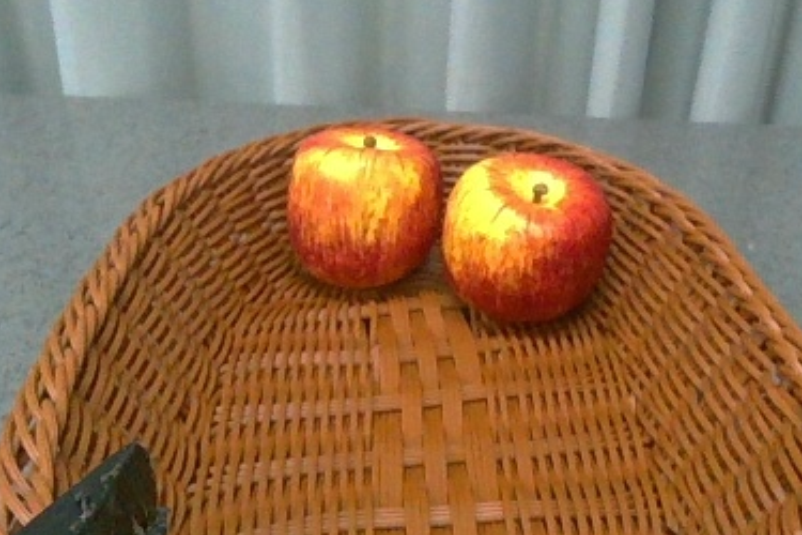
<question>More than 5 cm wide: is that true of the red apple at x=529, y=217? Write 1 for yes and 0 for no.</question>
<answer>1</answer>
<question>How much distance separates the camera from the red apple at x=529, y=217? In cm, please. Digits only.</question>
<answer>33.8</answer>
